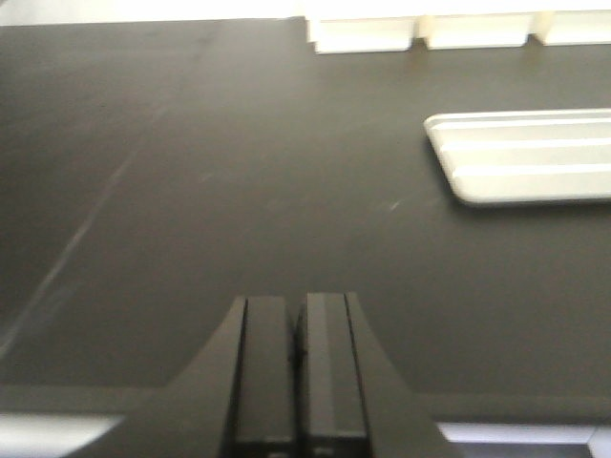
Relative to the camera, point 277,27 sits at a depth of 0.80 metres.
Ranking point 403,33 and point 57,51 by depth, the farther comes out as point 57,51.
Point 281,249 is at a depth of 0.33 metres.
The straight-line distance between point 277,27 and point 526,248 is 0.61 metres.
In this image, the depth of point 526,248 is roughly 0.32 metres.
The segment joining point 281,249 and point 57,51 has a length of 0.62 metres.
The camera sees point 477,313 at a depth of 0.28 metres.
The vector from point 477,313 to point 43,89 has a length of 0.59 metres.
